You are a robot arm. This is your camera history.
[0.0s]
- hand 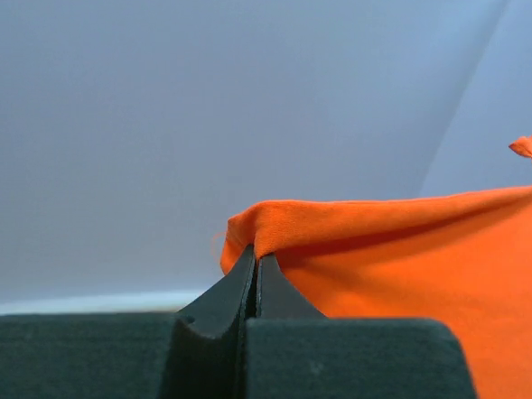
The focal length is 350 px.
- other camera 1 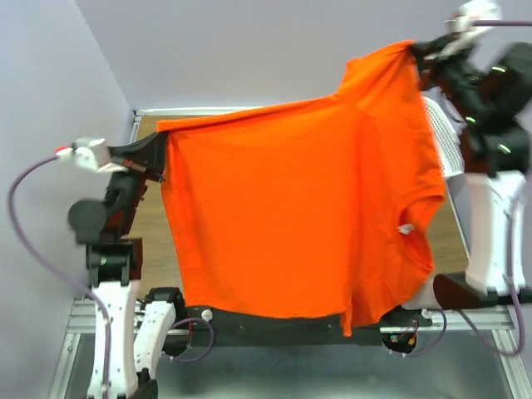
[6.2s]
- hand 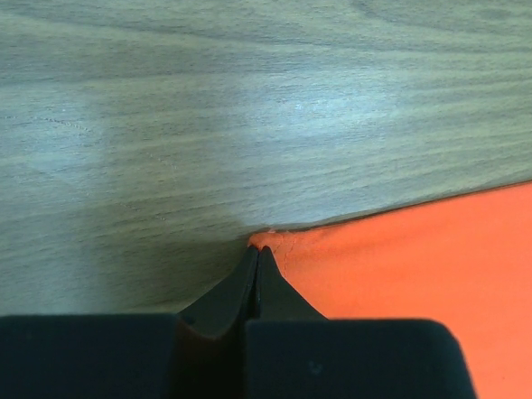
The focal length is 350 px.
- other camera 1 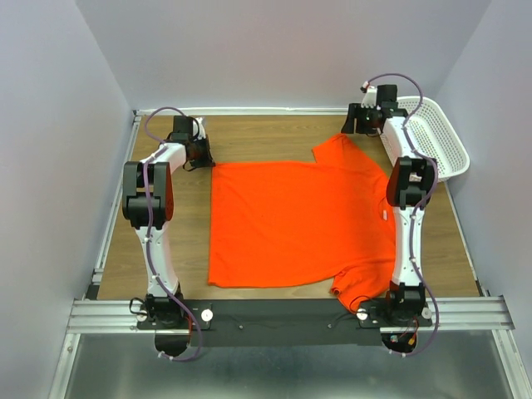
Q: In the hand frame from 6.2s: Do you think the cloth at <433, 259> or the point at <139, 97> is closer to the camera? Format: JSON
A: {"result": "point at <139, 97>"}
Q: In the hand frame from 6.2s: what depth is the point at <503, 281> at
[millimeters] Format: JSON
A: {"result_mm": 204}
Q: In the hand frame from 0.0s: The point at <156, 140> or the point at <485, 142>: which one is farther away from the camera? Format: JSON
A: {"result": "point at <485, 142>"}
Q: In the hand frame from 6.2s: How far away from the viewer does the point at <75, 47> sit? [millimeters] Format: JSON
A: {"result_mm": 116}
